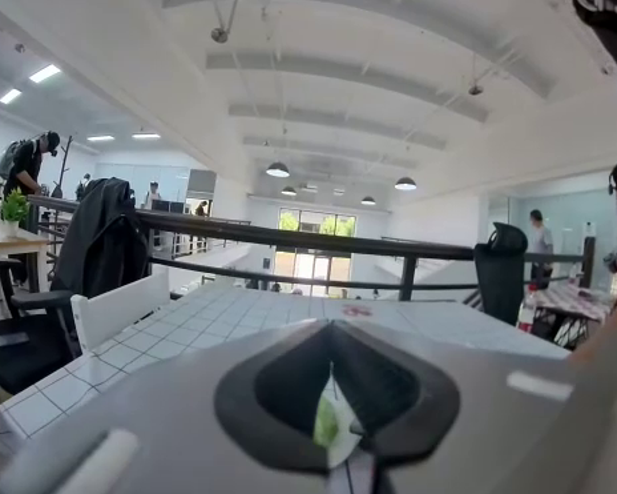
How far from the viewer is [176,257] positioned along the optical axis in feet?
11.09

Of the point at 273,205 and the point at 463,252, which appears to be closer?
the point at 463,252

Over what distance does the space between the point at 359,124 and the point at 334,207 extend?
8.431 ft

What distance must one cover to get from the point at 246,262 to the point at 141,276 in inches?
198.32

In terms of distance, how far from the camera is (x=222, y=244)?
190.99 inches

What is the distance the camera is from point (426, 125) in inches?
133.17

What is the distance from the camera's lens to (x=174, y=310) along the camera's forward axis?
1.766ft

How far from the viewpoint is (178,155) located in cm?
404.8

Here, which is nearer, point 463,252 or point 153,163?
point 463,252

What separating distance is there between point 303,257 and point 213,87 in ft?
16.14

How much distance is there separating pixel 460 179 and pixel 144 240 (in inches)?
206.49

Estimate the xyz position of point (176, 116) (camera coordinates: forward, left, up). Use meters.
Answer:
(2.401, 2.079, 1.922)

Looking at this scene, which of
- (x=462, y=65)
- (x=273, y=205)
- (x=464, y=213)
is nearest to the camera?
(x=462, y=65)

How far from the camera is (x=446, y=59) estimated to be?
171.7 cm

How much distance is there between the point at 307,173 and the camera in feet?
18.98

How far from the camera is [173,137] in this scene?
2.60m

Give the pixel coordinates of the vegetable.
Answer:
(325, 420)

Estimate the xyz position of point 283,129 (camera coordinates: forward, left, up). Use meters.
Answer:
(4.114, 0.601, 2.667)
